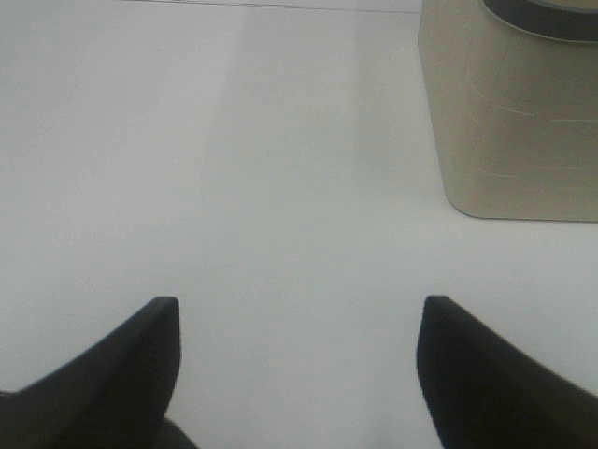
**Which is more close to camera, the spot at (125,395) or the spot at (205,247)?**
The spot at (125,395)

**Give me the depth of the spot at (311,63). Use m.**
Roughly 0.592 m

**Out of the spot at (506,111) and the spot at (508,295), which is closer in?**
The spot at (506,111)

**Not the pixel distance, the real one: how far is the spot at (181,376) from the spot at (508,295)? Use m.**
Roughly 0.266 m

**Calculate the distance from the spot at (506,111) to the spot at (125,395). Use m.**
Roughly 0.319 m

